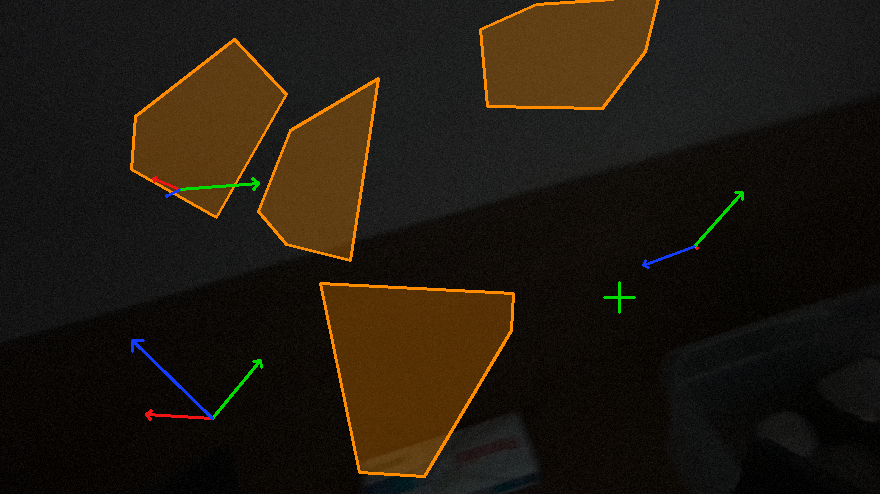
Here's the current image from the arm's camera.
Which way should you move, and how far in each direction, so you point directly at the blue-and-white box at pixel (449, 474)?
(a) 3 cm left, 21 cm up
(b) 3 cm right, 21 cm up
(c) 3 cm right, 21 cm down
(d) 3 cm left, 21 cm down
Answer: d
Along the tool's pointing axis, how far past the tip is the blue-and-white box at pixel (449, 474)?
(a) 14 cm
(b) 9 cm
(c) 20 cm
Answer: c
